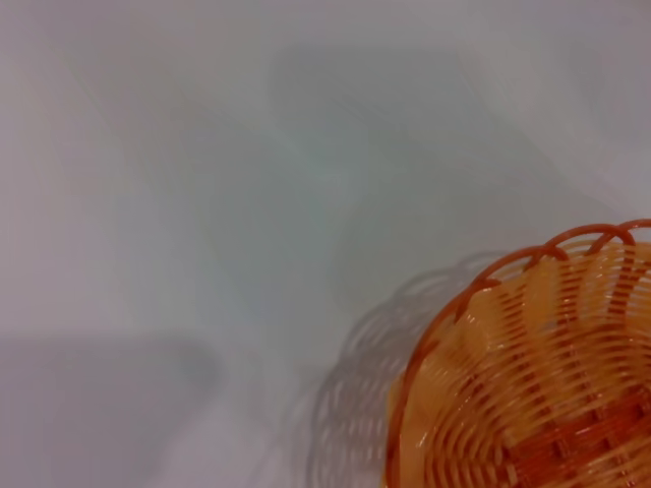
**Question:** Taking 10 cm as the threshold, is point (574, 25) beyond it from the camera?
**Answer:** Yes

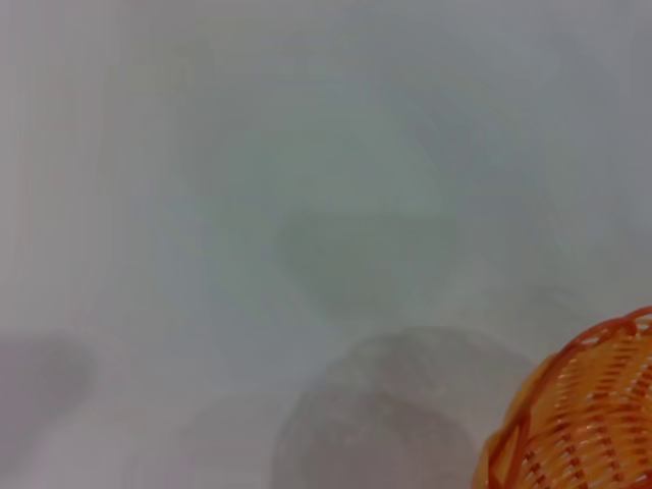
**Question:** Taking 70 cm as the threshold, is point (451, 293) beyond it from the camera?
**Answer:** No

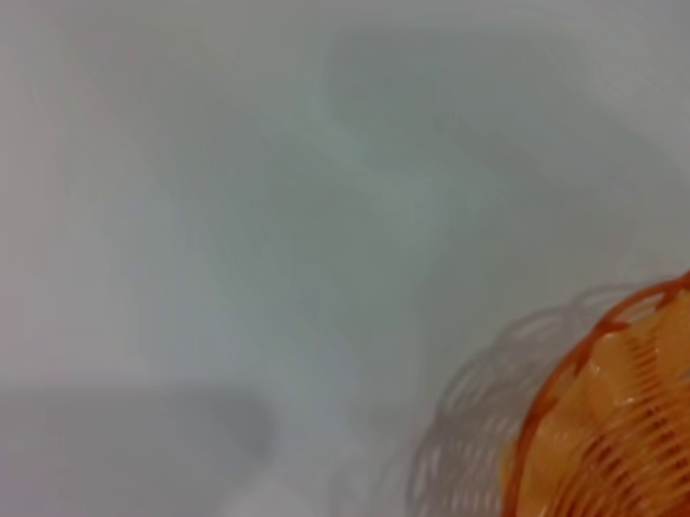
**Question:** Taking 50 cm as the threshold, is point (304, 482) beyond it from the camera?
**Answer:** No

